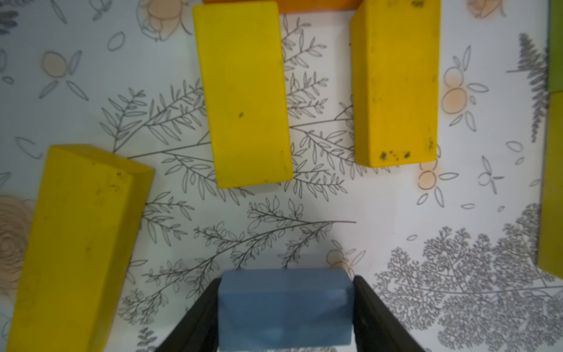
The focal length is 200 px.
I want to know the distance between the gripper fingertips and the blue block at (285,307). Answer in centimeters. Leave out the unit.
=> 1.2
